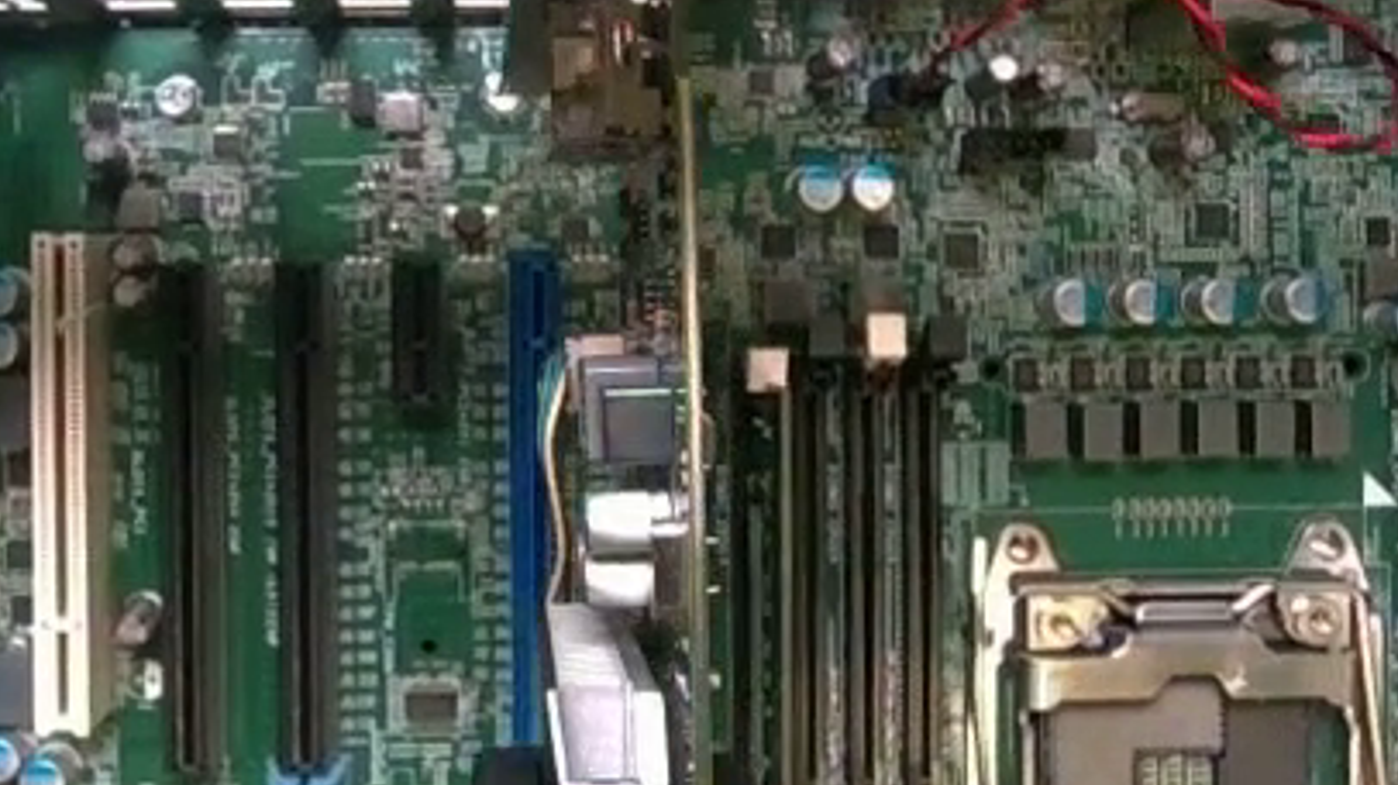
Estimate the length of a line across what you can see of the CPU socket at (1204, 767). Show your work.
Real size ≈ 7.4 cm
Edge pixels: (972, 767), (1385, 767)
Apparent size = 1385 − 972 = 413 px
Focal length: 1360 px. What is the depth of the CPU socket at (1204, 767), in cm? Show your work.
Depth = focal length × real size / apparent size = 1360 × 7.4 / 413 = 24.4 cm
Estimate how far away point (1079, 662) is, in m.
0.237
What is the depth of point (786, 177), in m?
0.245
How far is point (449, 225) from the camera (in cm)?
24.5
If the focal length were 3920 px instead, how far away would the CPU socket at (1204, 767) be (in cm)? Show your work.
Depth = focal length × real size / apparent size = 3920 × 7.4 / 413 = 70.2 cm
